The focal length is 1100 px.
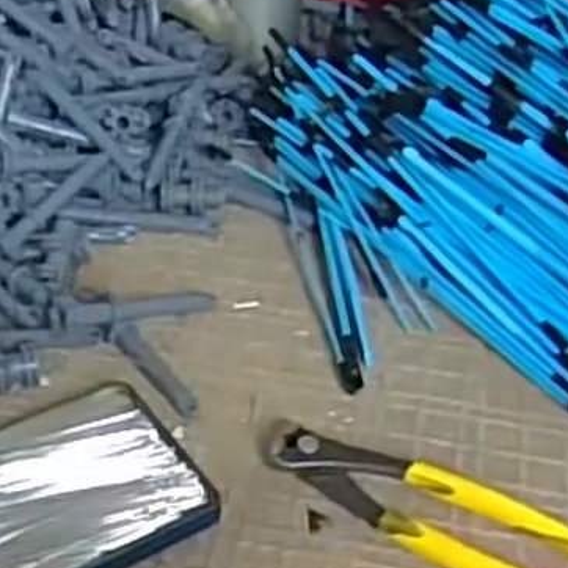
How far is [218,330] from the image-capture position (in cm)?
58.7

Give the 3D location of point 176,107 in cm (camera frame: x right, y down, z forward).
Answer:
(-7.1, -11.5, 71.9)

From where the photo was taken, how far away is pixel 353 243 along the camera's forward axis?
62.5 cm

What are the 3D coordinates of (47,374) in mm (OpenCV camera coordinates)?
(-119, 45, 549)

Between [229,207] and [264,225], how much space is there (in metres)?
0.024

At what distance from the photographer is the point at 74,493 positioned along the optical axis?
0.487 m

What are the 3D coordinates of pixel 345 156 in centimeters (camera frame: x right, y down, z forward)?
(3.6, -7.5, 64.5)

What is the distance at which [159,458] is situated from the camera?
1.649 ft

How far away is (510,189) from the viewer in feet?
1.973

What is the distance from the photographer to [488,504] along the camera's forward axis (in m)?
0.491

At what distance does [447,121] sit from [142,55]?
8.99 inches

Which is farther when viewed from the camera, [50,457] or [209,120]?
[209,120]

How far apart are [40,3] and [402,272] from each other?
0.307 metres

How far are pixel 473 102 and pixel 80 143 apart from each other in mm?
232

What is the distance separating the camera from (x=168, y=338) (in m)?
0.577

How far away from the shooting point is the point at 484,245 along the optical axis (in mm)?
600

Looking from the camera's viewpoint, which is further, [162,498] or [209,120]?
[209,120]

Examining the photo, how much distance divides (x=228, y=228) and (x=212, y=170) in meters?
0.042

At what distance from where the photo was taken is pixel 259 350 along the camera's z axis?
0.578 m

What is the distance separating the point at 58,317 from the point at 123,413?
6.1cm
